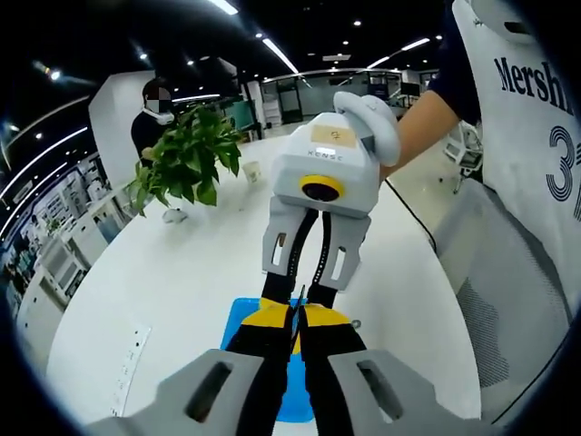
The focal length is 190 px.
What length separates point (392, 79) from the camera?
13.582ft

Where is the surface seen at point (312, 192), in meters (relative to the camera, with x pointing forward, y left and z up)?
(0.113, -0.011, 0.016)

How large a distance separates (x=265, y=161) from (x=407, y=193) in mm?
1677

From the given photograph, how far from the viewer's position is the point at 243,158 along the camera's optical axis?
3.724 ft

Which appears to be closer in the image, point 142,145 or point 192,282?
point 192,282

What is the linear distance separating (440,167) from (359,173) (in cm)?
322.3

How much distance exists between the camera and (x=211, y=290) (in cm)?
34.3

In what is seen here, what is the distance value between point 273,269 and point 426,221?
178.6 centimetres

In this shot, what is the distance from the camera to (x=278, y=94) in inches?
203.60

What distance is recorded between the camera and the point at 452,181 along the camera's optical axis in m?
1.890

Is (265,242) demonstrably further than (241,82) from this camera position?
No

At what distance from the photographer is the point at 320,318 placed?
9.3 cm

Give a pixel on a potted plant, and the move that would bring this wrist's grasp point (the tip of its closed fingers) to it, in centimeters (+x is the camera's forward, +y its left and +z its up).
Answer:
(186, 163), offset (28.0, 26.1, 19.1)

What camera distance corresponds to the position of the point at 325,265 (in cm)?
14.4

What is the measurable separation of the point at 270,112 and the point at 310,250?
6.291m

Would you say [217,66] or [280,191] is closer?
[280,191]

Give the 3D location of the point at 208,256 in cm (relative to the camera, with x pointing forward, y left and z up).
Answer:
(43.0, 20.9, -9.2)

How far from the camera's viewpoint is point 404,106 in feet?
12.337
